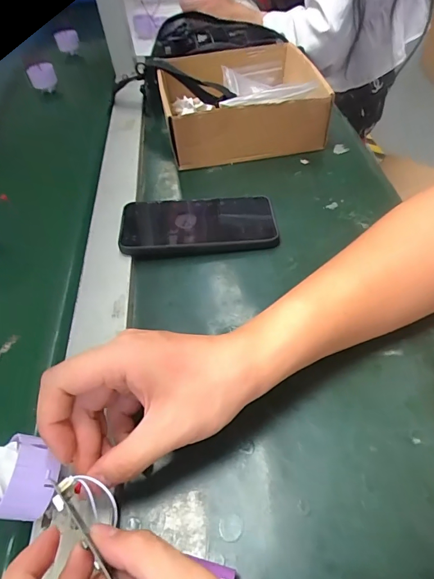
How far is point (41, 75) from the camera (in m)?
0.676
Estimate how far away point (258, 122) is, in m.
0.489
